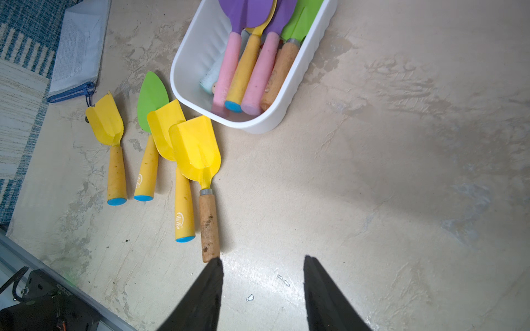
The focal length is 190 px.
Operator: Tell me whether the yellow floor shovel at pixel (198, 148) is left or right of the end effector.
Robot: left
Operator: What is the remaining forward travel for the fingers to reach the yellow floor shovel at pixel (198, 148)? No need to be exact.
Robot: approximately 8 in
